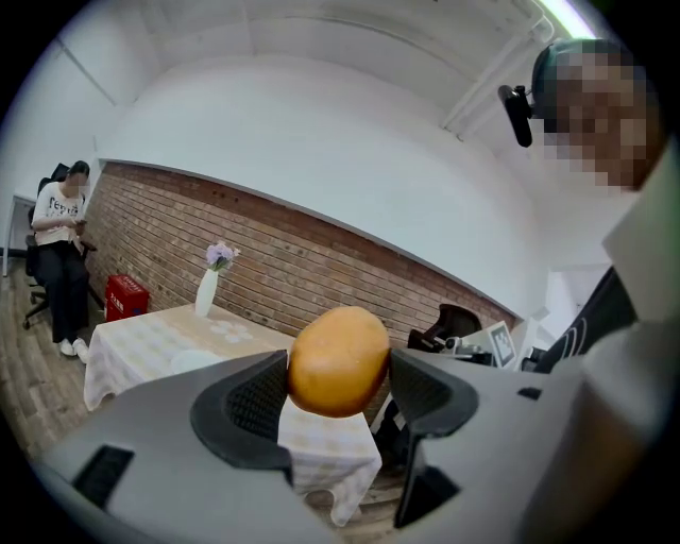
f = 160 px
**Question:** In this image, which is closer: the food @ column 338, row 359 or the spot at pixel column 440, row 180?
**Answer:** The food @ column 338, row 359

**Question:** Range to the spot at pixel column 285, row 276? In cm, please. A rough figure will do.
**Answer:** 94 cm

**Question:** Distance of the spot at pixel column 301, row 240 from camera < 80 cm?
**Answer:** Nope

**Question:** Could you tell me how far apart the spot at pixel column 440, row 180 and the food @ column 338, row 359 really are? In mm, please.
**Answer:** 1396 mm

